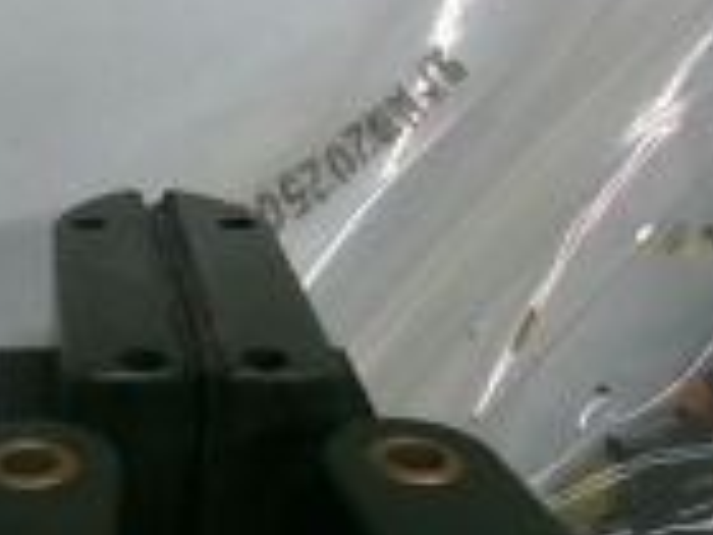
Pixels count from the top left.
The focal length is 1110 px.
the camera and the spot at pixel (379,506) less than 17 cm apart?
(a) No
(b) Yes
Answer:
b
the camera and the spot at pixel (78,257) less than 20 cm apart?
(a) No
(b) Yes
Answer:
b
the camera and the spot at pixel (695,287) less than 9 cm apart?
(a) Yes
(b) No
Answer:
b
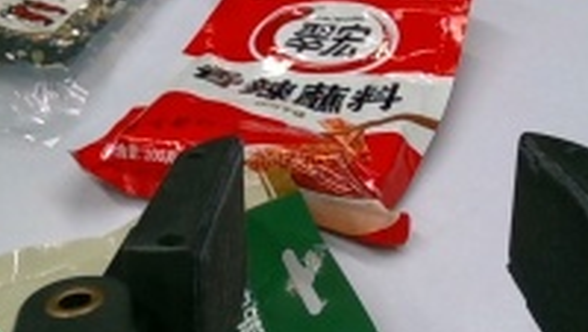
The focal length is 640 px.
the camera and the spot at pixel (436,95) less than 20 cm apart?
(a) Yes
(b) No
Answer:
b
the camera and the spot at pixel (189,139) less than 20 cm apart?
(a) Yes
(b) No
Answer:
b
the camera and the spot at pixel (357,207) less than 30 cm apart?
(a) Yes
(b) No
Answer:
a
